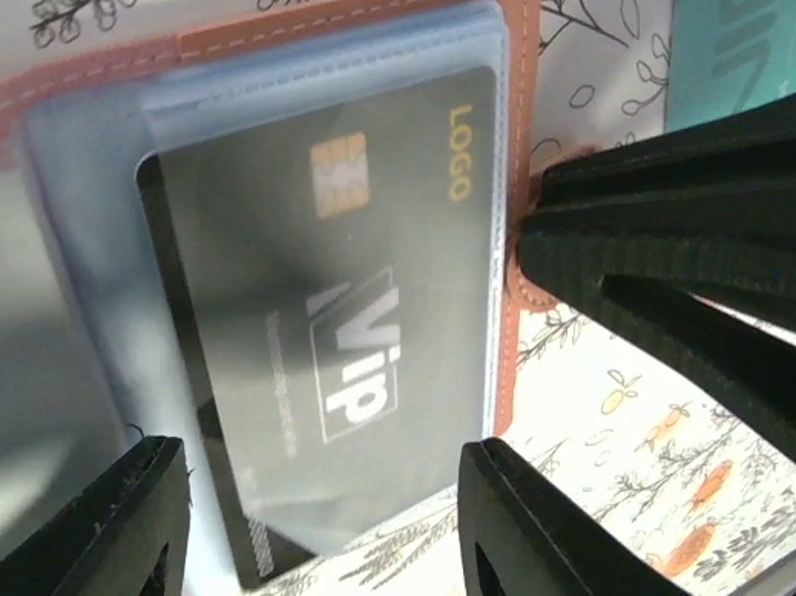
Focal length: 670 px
**Question:** sideways and vertical correction to aim the gripper at the black card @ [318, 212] in centimetres?
**Answer:** left 0.1 centimeters, up 3.5 centimeters

**Question:** how far do I still have to push forward to be even with the black card
(Unit: centimetres)
**Answer:** about 1.4 centimeters

